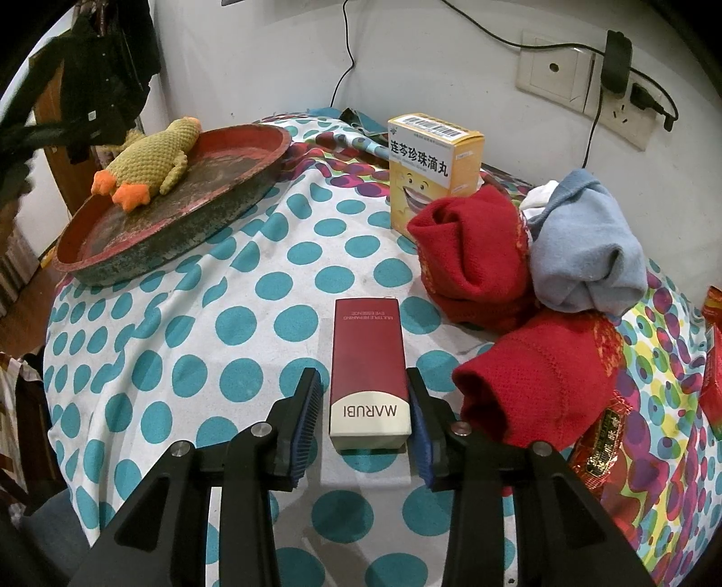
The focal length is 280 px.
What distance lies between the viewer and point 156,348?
13.5cm

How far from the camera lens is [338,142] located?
30.0 centimetres

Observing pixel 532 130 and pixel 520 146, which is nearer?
pixel 532 130

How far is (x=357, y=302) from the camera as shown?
0.124 meters

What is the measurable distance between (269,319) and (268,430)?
0.087 metres

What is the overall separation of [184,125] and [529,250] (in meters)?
0.458

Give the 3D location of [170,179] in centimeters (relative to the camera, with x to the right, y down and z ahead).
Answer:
(-24.0, -16.1, 26.4)

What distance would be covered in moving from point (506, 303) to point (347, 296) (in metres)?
0.089

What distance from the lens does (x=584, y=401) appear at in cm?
7.9

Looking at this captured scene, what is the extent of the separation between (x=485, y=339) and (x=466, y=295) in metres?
0.047

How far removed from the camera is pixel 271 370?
13.4 centimetres

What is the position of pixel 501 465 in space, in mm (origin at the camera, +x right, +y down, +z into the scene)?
(41, 46, 63)

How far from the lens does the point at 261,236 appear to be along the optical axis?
0.185m

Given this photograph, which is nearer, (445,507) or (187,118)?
(445,507)

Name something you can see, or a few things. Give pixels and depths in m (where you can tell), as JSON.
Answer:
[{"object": "wall socket", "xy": [586, 81]}, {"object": "tray", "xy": [253, 135], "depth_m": 0.331}, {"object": "yellow medicine box", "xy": [432, 163], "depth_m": 0.134}, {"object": "light blue cloth", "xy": [581, 252], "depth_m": 0.080}, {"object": "duck", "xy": [149, 158], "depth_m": 0.235}, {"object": "dark red MARUBI box", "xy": [367, 370], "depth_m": 0.104}]

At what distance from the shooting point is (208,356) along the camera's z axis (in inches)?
5.39

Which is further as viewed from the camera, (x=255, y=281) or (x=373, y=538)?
(x=255, y=281)

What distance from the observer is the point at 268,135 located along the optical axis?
31.1 centimetres
